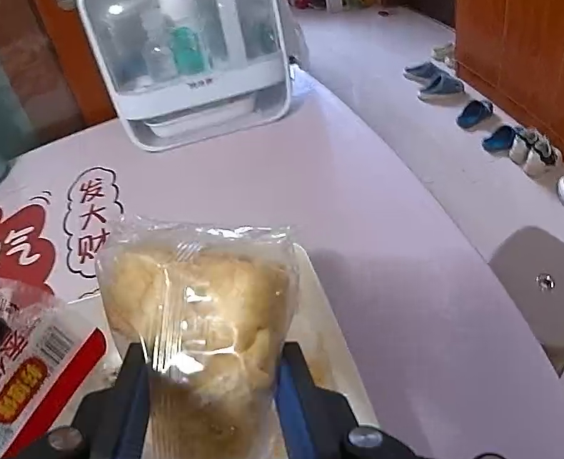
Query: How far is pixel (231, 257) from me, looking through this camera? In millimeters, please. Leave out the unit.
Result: 116
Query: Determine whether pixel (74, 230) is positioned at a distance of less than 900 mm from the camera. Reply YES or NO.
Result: YES
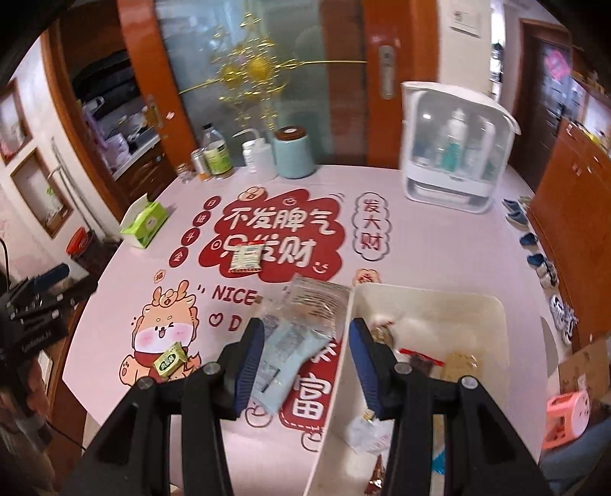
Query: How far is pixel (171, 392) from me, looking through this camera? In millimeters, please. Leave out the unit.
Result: 67
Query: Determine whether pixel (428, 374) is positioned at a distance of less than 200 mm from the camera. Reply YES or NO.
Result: NO
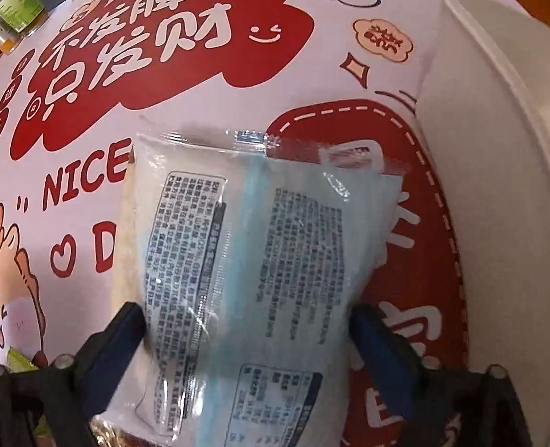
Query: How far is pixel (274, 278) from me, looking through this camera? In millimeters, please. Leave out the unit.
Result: 92
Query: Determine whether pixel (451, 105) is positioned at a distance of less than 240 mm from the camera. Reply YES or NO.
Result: YES
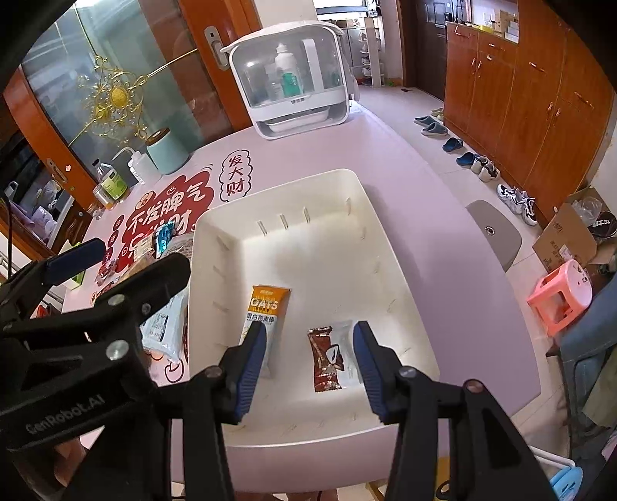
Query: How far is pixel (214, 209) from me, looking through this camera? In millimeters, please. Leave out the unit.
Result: 329
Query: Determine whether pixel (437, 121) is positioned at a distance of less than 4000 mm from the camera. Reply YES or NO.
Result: YES
